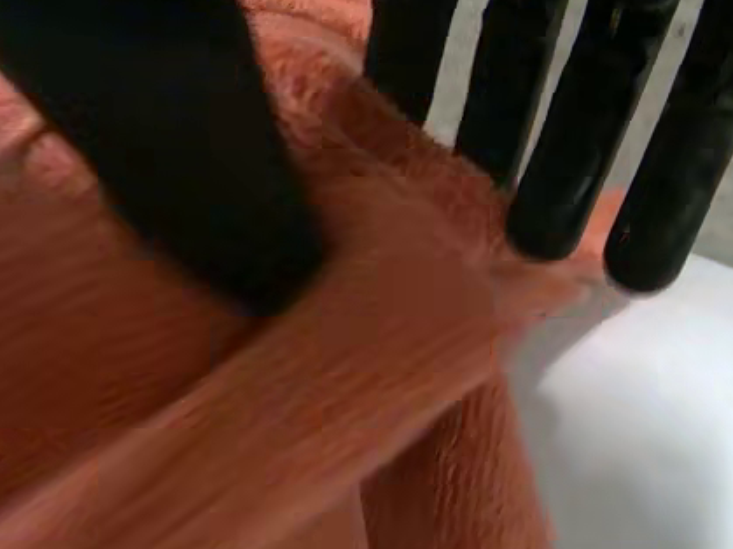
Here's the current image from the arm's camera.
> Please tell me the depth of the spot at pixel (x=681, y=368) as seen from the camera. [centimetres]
33.6 cm
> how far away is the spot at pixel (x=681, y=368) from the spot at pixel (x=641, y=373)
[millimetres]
27 mm
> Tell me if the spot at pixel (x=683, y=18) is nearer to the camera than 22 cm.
No
